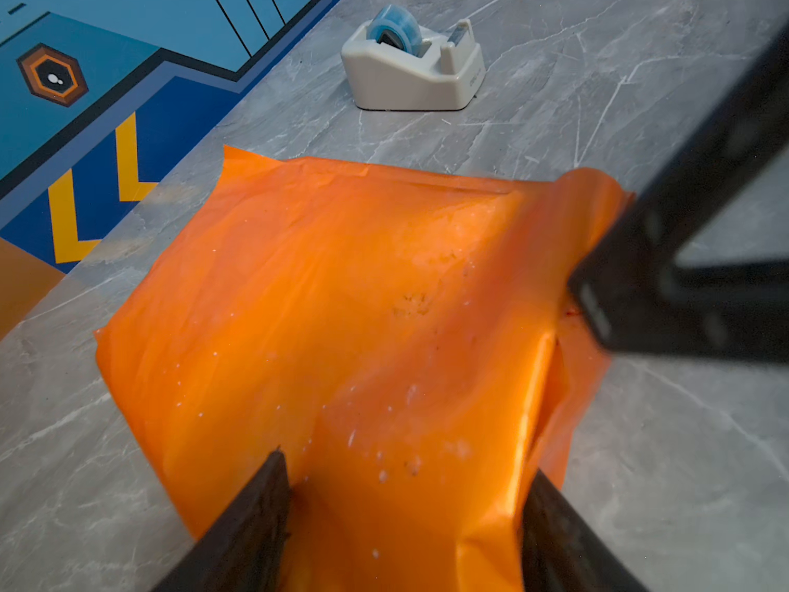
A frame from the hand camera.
Fingertips: closer than 10 cm to the dispenser?
[A] No
[B] Yes
Answer: [A] No
In which lateral direction, left or right, does the dark blue strip sit relative to the gripper?
[A] left
[B] right
Answer: [A] left
If the hand keeps moving straight where it points, how far until the fingertips are level with the dark blue strip?
[A] 30.2 cm
[B] 6.3 cm
[C] 13.8 cm
Answer: [A] 30.2 cm
